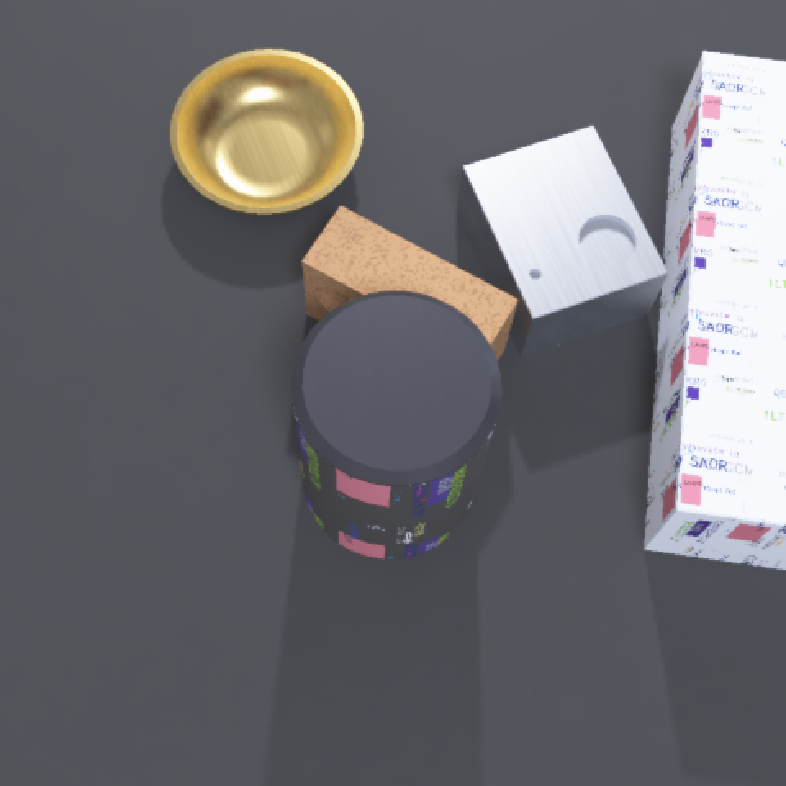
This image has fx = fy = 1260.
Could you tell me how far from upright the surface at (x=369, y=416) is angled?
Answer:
90°.
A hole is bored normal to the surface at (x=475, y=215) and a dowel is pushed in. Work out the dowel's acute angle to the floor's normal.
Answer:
89°.
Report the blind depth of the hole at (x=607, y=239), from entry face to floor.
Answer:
0.4cm.
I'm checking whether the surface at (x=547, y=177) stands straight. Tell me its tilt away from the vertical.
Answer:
90°.
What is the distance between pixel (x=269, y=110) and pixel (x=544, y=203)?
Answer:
14.8cm.
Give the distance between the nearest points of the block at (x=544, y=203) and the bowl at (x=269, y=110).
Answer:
4.9cm.
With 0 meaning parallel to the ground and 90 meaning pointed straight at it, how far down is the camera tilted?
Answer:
68°.
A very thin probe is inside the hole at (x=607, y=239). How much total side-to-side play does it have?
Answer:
2.5cm.
